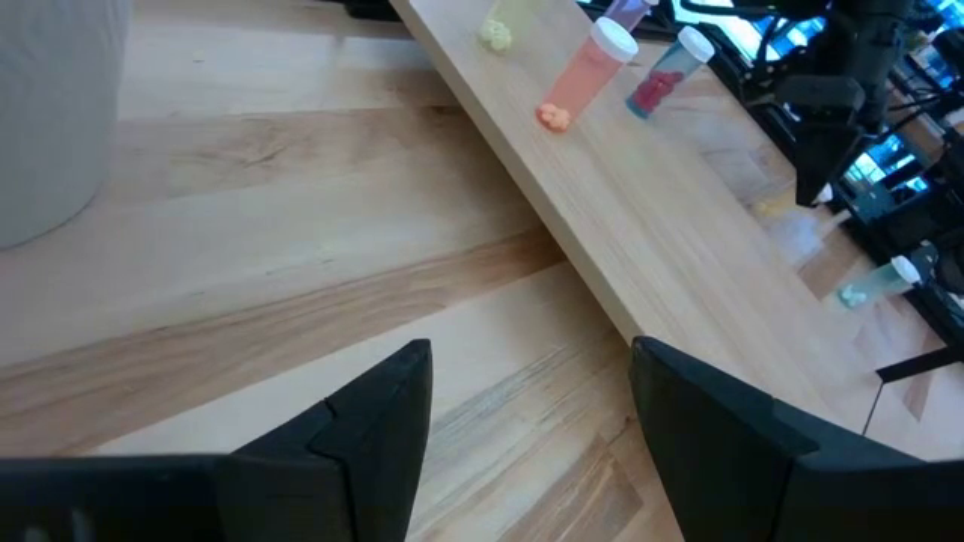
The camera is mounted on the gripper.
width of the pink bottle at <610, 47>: 2.3 centimeters
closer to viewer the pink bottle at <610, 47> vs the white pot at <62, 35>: The white pot
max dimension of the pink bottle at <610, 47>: 6.5 centimeters
